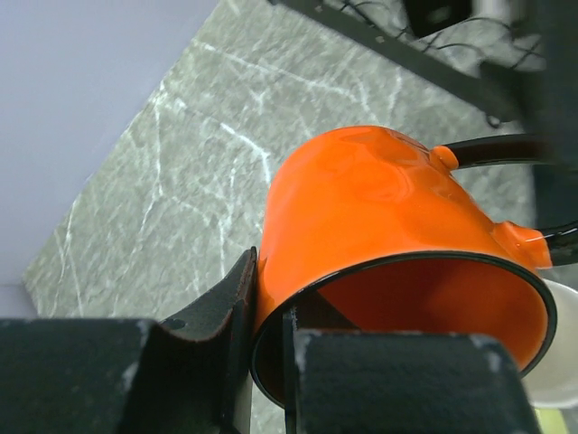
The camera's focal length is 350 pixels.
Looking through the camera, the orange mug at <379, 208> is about 9.3 centimetres away.
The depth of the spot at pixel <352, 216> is 9.5 centimetres.
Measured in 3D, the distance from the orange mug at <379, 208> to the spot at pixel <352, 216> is 0.7 centimetres.
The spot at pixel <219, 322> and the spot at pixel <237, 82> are 50.2 centimetres apart.
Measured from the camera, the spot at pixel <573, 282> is 31.4 centimetres away.
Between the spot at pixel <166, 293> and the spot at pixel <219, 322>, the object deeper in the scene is the spot at pixel <166, 293>.
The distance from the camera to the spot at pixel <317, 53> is 47.4 centimetres.
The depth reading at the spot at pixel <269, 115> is 48.8 centimetres.
